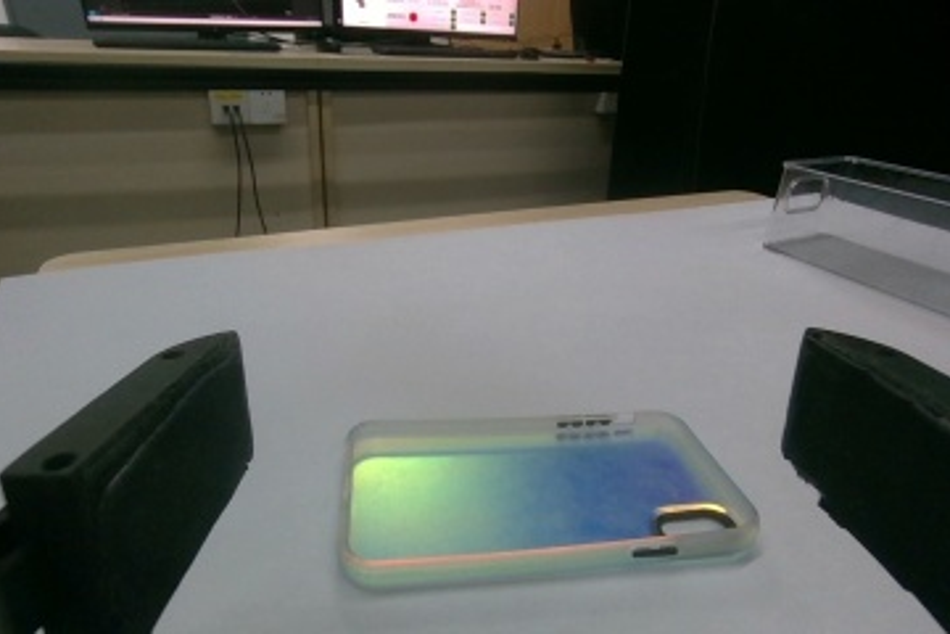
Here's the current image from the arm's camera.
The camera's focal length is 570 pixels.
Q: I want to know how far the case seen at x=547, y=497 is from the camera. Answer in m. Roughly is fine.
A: 0.22 meters
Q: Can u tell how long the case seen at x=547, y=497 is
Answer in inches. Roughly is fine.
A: 6 inches
